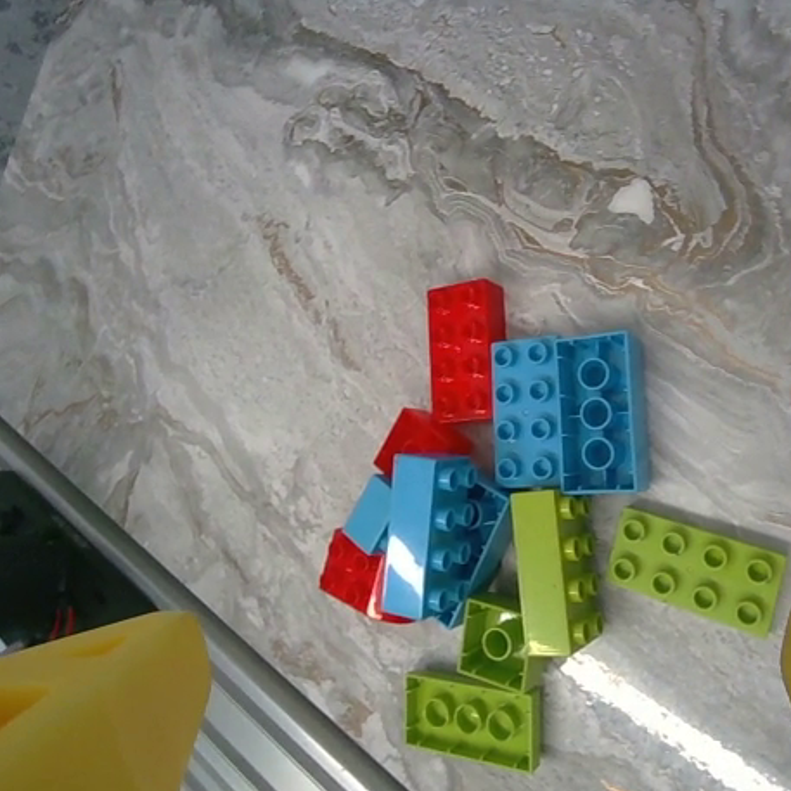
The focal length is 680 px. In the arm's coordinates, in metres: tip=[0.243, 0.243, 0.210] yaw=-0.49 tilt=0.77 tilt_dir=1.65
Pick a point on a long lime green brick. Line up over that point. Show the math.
Long lime green brick: pixel (713, 575)
Where the gripper would land: (723, 550)
Error right in the image ~ -0.004 m
Error up in the image ~ -0.009 m
Image right, in the arm's axes = (cos(yaw), sin(yaw)) = (cos(-0.49), sin(-0.49)) = (0.882, -0.471)
Image up, in the arm's axes = (-sin(yaw), cos(yaw)) = (0.471, 0.882)
Move = error right * image right + error up * image up = -0.004 * (0.882, -0.471) + (-0.009) * (0.471, 0.882) = (-0.008, -0.006) m
Goal = tip + move = (0.243, 0.243) + (-0.008, -0.006) = (0.235, 0.237) m
Distance to move = sqrt((-0.008)**2 + (-0.006)**2) = 0.010 m
Already lined up (within 0.02 m)? 0.010 < 0.02, so yes
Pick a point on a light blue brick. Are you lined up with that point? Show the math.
Light blue brick: pixel (433, 518)
Where the gripper would land: (723, 550)
Error right in the image ~ -0.101 m
Error up in the image ~ 0.015 m
Image right, in the arm's axes = (cos(yaw), sin(yaw)) = (cos(-0.49), sin(-0.49)) = (0.882, -0.471)
Image up, in the arm's axes = (-sin(yaw), cos(yaw)) = (0.471, 0.882)
Move = error right * image right + error up * image up = -0.101 * (0.882, -0.471) + 0.015 * (0.471, 0.882) = (-0.082, 0.061) m
Goal = tip + move = (0.243, 0.243) + (-0.082, 0.061) = (0.161, 0.304) m
Distance to move = sqrt((-0.082)**2 + 0.061**2) = 0.102 m
Lined up (within 0.02 m)? 0.102 >= 0.02, so no
